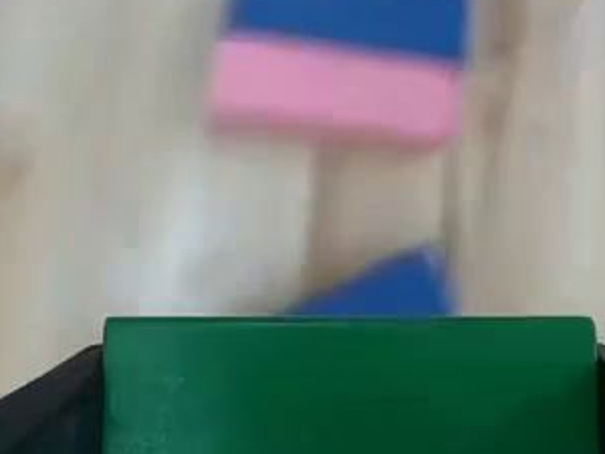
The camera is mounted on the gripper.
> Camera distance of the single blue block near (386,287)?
The single blue block near (386,287) lies at roughly 19.6 centimeters from the camera.
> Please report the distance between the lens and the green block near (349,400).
From the viewpoint of this photo, the green block near (349,400) is 9.0 centimeters away.
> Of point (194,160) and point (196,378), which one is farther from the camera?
Between point (194,160) and point (196,378), the one that lies farther from the camera is point (194,160).
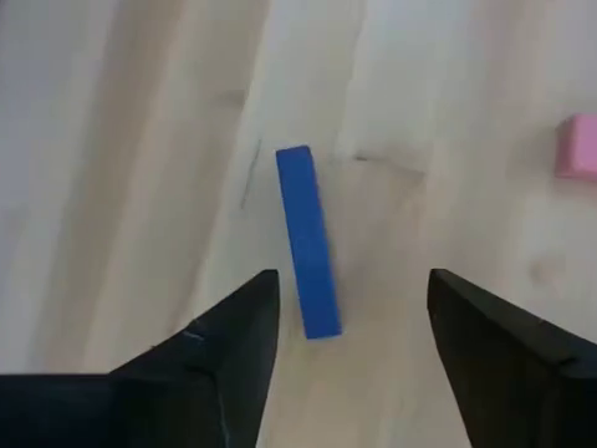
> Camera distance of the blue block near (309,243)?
The blue block near (309,243) lies at roughly 15.6 centimeters from the camera.
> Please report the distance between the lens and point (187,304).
From the viewpoint of this photo, point (187,304) is 18.3 centimeters away.
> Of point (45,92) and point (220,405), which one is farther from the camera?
Between point (45,92) and point (220,405), the one that lies farther from the camera is point (45,92).
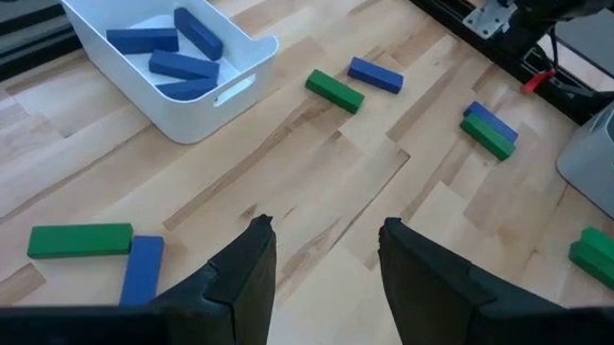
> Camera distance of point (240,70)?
Point (240,70) lies at roughly 42.7 centimeters from the camera.
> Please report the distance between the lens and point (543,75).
From the viewpoint of this photo, point (543,75) is 55.2 centimeters away.
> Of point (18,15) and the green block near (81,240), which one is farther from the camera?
Between point (18,15) and the green block near (81,240), the one that lies farther from the camera is point (18,15).
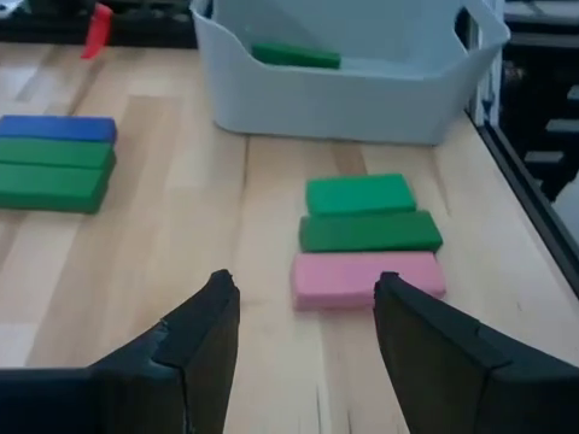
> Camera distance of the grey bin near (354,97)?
The grey bin near (354,97) lies at roughly 25.7 centimeters from the camera.
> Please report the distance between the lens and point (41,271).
From the viewpoint of this photo, point (41,271) is 19.6 centimeters away.
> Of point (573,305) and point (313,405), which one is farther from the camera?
Between point (573,305) and point (313,405), the one that lies farther from the camera is point (573,305).
